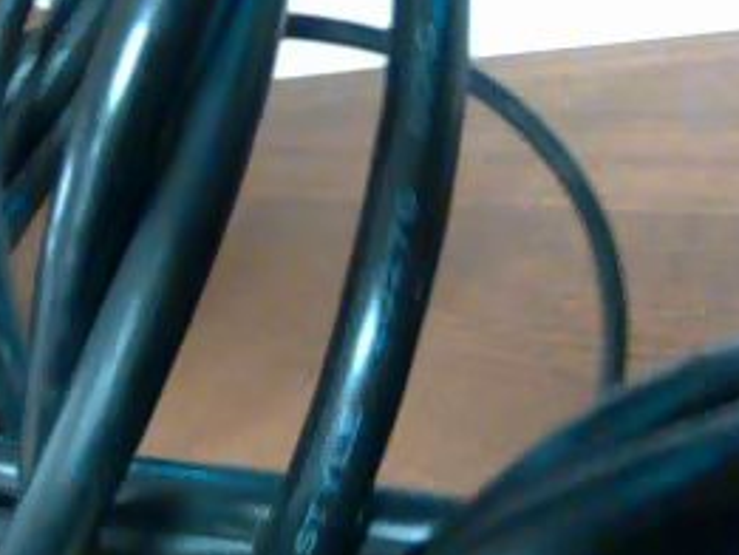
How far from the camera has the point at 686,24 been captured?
574mm

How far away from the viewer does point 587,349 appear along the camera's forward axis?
46.0cm

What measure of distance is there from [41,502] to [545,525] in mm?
40

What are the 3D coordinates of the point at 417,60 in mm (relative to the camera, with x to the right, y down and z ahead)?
(4, -18, 76)

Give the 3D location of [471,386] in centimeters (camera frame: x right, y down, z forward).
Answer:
(5.3, 5.7, 48.6)

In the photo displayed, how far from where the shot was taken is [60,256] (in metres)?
0.075

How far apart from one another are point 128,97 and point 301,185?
0.654 m

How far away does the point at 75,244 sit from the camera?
0.243 feet

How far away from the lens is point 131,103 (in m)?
0.072

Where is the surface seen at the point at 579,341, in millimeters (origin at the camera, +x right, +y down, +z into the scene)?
(105, 32, 467)

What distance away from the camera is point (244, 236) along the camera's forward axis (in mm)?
717

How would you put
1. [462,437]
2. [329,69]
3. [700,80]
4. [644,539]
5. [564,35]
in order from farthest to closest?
[329,69]
[564,35]
[700,80]
[462,437]
[644,539]

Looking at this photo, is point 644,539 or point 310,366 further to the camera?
point 310,366

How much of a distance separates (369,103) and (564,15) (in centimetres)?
18.6

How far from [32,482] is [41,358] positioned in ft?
0.035

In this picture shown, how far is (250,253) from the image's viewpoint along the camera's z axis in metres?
0.695

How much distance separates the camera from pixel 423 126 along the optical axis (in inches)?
2.95

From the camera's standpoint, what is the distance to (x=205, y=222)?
75 millimetres

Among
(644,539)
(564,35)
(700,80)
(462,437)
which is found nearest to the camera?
(644,539)

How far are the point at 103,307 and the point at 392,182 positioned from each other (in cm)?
2.6

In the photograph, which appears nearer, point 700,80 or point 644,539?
point 644,539

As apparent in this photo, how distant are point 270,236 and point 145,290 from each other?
62.5cm
